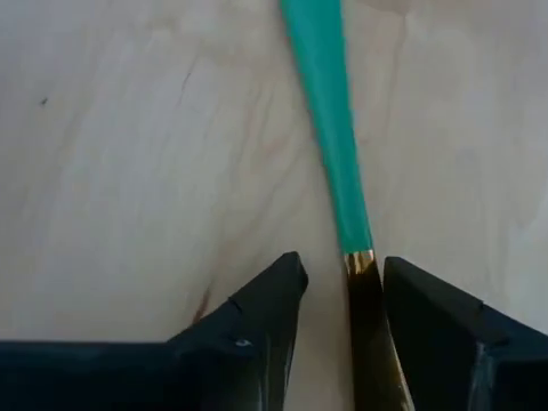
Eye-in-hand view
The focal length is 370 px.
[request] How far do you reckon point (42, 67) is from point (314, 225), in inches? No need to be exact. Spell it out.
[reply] four inches
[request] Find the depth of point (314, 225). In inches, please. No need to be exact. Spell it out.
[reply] four inches
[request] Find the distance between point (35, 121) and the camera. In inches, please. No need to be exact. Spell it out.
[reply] four inches
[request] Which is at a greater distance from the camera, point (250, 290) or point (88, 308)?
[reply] point (88, 308)
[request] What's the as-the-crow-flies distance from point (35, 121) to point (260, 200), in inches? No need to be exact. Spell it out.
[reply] three inches
